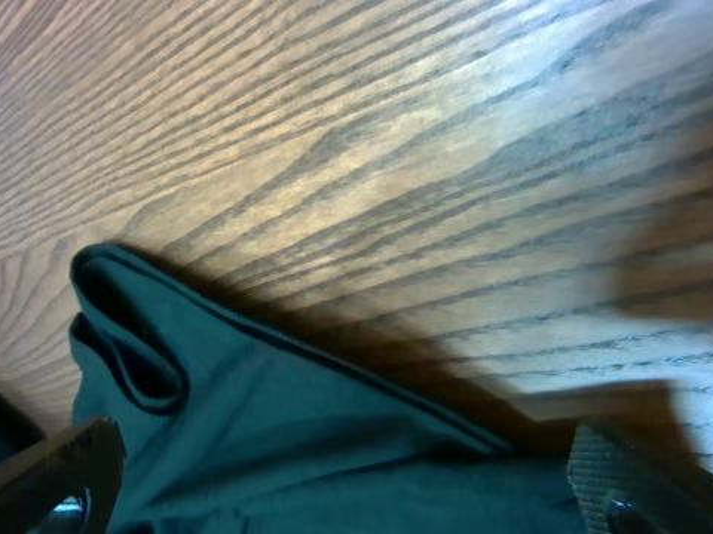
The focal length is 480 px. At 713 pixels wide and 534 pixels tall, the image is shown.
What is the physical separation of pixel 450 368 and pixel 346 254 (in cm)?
4.7

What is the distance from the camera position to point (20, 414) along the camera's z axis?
361 mm

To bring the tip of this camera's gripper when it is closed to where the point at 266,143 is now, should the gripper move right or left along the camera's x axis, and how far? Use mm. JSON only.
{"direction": "left", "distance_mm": 27}

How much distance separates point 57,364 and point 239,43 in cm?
24.7

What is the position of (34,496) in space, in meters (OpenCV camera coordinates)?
(-0.047, 0.033, 0.068)

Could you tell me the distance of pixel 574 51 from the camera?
103mm

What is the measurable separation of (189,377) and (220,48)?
134mm

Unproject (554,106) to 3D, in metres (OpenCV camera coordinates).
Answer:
(0.045, -0.036, 0.109)

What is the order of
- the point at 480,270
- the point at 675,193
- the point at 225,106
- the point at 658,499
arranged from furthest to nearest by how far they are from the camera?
the point at 225,106
the point at 480,270
the point at 675,193
the point at 658,499

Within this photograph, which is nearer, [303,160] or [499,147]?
[499,147]

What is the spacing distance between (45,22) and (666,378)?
0.833ft

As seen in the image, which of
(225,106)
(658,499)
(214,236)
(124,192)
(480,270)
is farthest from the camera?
(124,192)

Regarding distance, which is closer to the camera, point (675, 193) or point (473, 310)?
point (675, 193)

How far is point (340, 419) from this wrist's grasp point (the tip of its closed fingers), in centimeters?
7.6

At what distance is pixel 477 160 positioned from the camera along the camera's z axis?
0.121 m

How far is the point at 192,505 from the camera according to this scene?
211 millimetres

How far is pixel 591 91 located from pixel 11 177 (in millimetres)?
280

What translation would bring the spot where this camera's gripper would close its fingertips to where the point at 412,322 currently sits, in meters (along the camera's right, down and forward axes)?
(0.019, -0.018, 0.052)

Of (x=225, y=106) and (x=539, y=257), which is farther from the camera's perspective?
(x=225, y=106)

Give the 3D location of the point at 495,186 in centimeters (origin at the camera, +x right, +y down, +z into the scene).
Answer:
(3.5, -2.0, 12.1)

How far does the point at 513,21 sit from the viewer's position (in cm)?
10.8

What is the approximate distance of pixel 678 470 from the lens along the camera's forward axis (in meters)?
0.070

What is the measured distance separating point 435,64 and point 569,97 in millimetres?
33

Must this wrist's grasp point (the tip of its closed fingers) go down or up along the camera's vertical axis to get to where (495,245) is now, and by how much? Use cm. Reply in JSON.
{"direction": "up", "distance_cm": 4.0}

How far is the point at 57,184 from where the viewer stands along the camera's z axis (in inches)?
9.07

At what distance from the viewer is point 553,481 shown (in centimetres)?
12.8

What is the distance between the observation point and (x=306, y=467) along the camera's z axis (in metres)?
0.175
